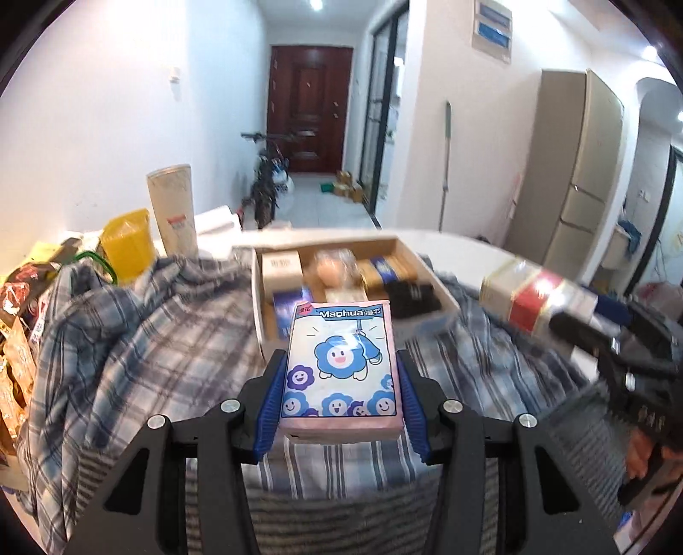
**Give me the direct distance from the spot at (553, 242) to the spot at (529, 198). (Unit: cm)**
38.9 cm.

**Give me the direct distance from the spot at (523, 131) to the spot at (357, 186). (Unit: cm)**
205.5 cm.

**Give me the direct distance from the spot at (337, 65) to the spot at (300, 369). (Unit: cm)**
435.3 cm.

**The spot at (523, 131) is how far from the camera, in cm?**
125.9 cm.

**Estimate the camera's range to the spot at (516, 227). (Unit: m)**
1.625 m.

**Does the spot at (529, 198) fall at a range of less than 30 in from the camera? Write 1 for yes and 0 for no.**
0

